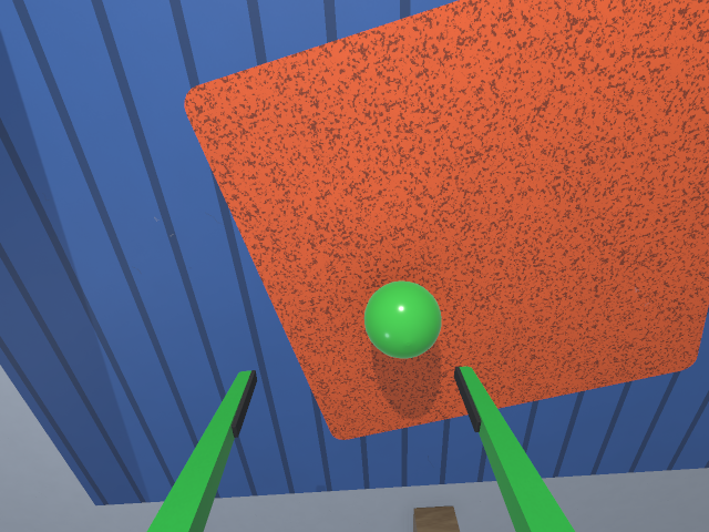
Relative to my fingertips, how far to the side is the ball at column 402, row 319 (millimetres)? It comes to 24 millimetres to the right.
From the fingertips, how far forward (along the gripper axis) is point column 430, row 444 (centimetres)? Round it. Approx. 8 centimetres.
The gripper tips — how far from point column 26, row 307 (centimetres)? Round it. The fingertips are 21 centimetres from point column 26, row 307.
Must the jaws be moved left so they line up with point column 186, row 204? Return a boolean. True
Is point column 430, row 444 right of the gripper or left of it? It's right for point column 430, row 444.
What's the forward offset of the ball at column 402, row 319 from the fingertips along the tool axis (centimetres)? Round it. It's 4 centimetres.
